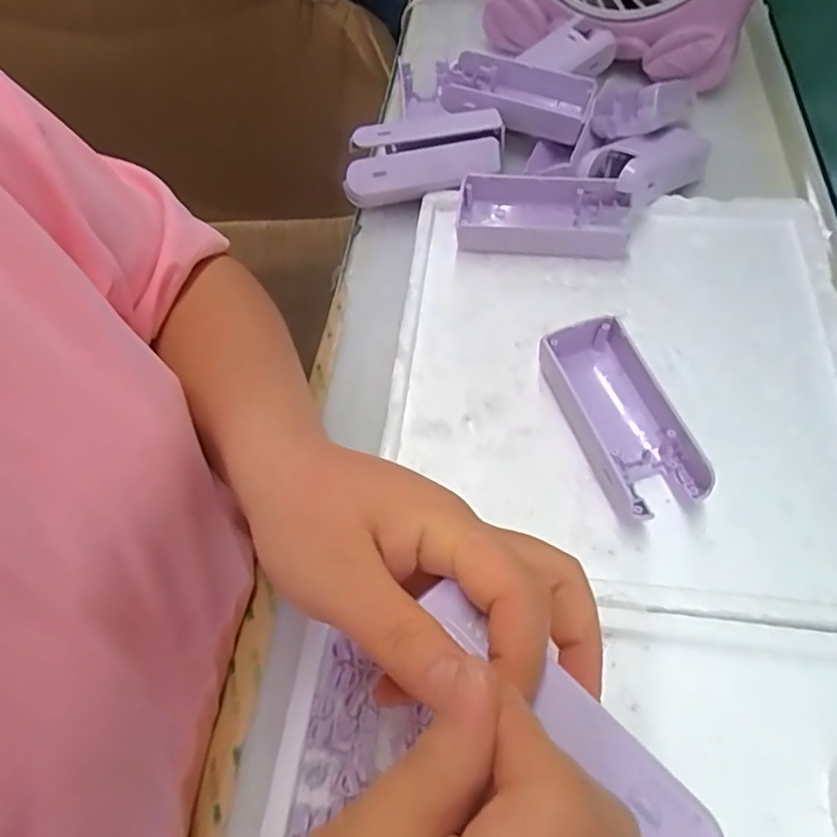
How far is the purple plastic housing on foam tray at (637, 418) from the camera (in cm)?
31.5
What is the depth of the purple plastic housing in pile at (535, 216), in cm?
39.5
